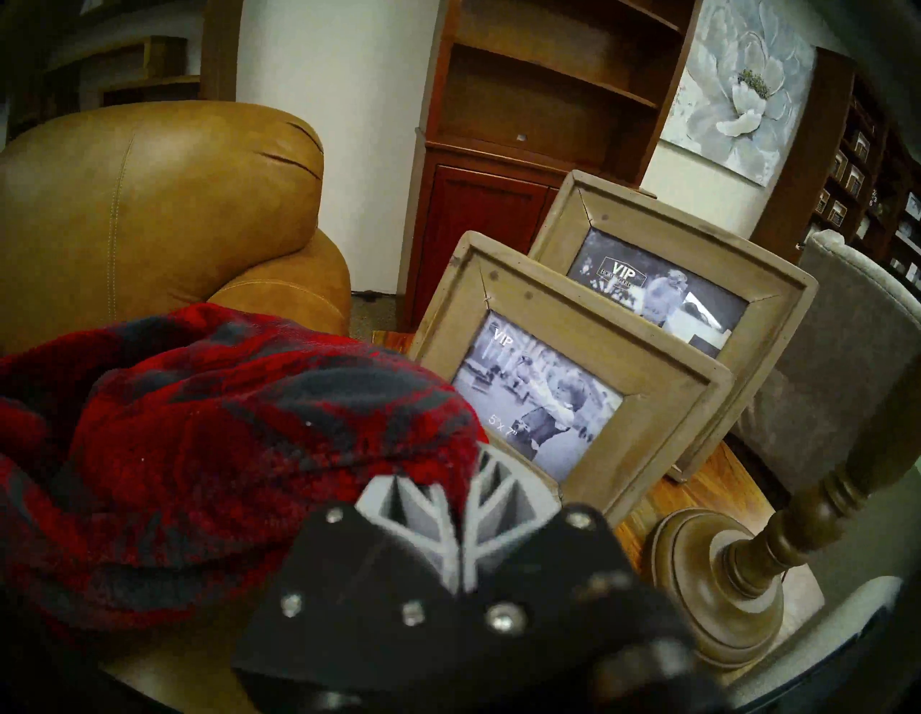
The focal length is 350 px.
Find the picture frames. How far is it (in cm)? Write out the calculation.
Position in the image: (573, 378)
Endpoints: (427, 308), (680, 453)
Apparent size = √((680 − 427)² + (453 − 308)²) = 292 px
True size ≈ 29.8 cm
Distance from the camera = focal length × true size ÷ apparent size = 350 × 29.8 ÷ 292 = 35.7 cm
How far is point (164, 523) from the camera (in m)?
0.089
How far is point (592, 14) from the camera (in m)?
1.147
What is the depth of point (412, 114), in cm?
136.5
